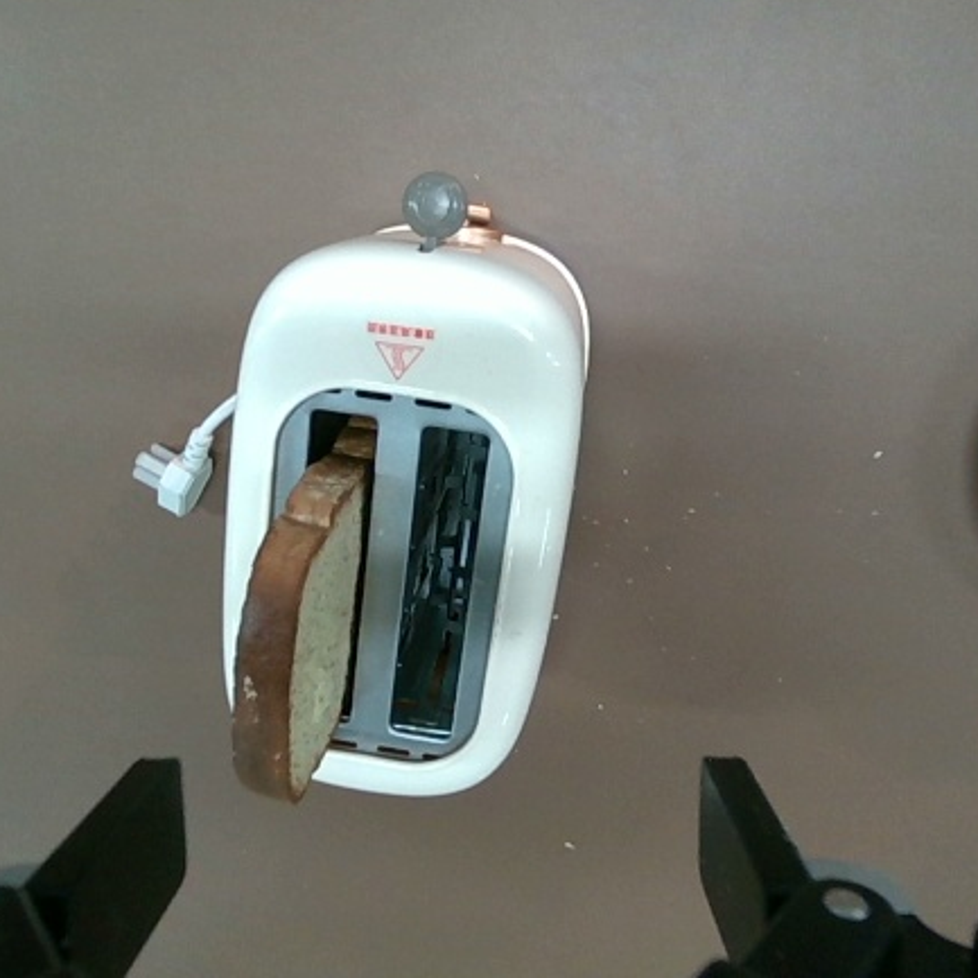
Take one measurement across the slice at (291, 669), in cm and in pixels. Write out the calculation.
Real size ≈ 11.7 cm
Opposite edges: (272, 796), (323, 456)
Size in pixels = √((323 - 272)² + (796 - 456)²) = 344 px
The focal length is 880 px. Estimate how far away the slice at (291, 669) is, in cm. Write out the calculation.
Distance = focal length · real size / size in pixels = 880 · 11.7 / 344 = 29.9 cm
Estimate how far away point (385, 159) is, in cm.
45.0
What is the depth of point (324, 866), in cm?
57.1
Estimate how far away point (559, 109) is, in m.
0.437
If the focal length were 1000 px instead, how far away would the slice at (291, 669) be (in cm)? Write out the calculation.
Distance = focal length · real size / size in pixels = 1000 · 11.7 / 344 = 34.0 cm
